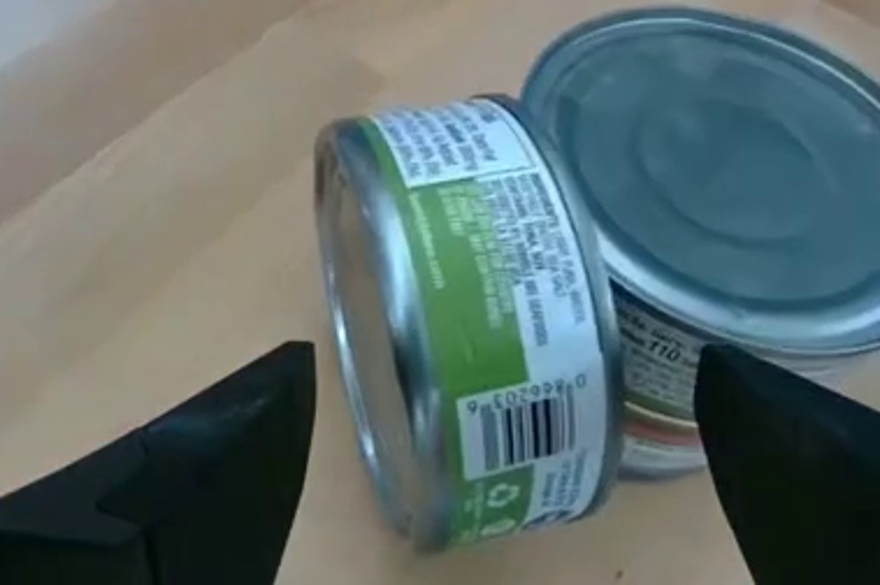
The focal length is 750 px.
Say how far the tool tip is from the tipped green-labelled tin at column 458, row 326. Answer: The fingertips are 9 mm from the tipped green-labelled tin at column 458, row 326.
